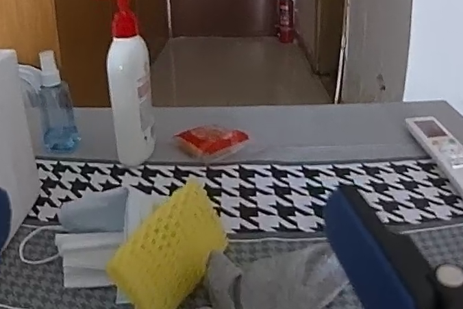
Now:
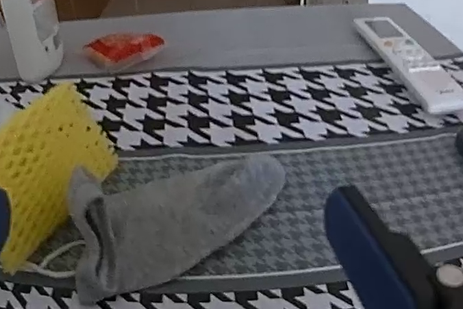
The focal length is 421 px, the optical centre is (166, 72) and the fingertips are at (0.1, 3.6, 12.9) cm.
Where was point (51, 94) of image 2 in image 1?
[185, 189]
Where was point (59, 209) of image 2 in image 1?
[191, 283]
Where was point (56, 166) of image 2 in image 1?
[191, 248]
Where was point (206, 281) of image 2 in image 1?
out of view
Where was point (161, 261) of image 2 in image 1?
out of view
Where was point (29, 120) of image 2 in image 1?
[172, 211]
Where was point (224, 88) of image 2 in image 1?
[302, 181]
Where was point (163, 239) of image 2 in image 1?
[273, 305]
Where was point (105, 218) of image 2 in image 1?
[239, 290]
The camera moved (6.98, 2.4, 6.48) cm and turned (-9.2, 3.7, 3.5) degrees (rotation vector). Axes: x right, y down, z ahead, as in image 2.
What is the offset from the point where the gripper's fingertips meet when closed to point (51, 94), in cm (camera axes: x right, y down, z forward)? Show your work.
In image 1: (185, 189)
Lens distortion: small
With the camera's turn undone = (185, 189) rotated by (9.2, -3.7, -3.5) degrees = (162, 118)
Disparity in x = 162 - 51 = 111 px
Pixels from centre = 162 - 166 = -4 px
Depth = (focal length · move right - pixels from centre · move ahead) / disparity = (421 · 6.98 - (-4) · 6.48) / 111 = (2938.58 - (-25.92)) / 111 = 2964.5 / 111 = 26.7 cm
Right of the camera ≈ -7.6 cm
Down from the camera ≈ 1.5 cm
From the fingertips = (right, down, depth) - fingertips = (-7.6, 1.5, 26.7) - (0.1, 3.6, 12.9) = (-7.7, -2.1, 13.8) cm
Would the fingertips close on that exact spot? no
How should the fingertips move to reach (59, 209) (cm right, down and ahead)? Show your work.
In image 1: (191, 283)
Lens distortion: too large to triangulate
Estimated depth ≈ 23.4 cm
Right of the camera ≈ -6.3 cm
Down from the camera ≈ 8.1 cm
From the fingertips = (right, down, depth) - fingertips = (-6.3, 8.1, 23.4) - (0.1, 3.6, 12.9) = (-6.4, 4.5, 10.5) cm
Would the fingertips close on that exact spot? no
